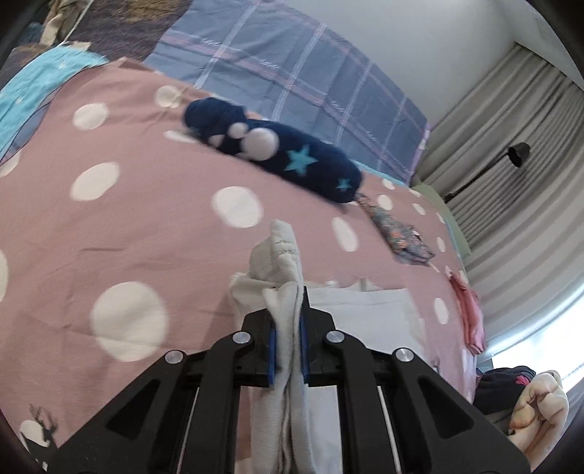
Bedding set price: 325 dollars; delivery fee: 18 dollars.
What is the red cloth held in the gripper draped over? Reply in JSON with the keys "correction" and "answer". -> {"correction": "The cloth in the gripper is pale grey, not red.", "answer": "It hangs from the gripper over a pink cover with white dots."}
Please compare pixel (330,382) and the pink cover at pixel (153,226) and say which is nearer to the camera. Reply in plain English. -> Comparing pixel (330,382) and the pink cover at pixel (153,226), the smaller distance from the camera belongs to pixel (330,382).
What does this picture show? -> A gripper holds up a pale grey cloth over a pink cover with white dots, with a rolled navy cloth, a small patterned cloth and a blue plaid fabric further back.
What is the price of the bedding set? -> The bedding set costs 325 dollars.
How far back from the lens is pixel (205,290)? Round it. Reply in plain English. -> The picture puts pixel (205,290) at a depth of 20 centimetres.
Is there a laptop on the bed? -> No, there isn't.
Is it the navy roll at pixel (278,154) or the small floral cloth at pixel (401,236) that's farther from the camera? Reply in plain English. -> Of the pair the navy roll at pixel (278,154) and the small floral cloth at pixel (401,236), the one farther out is the small floral cloth.
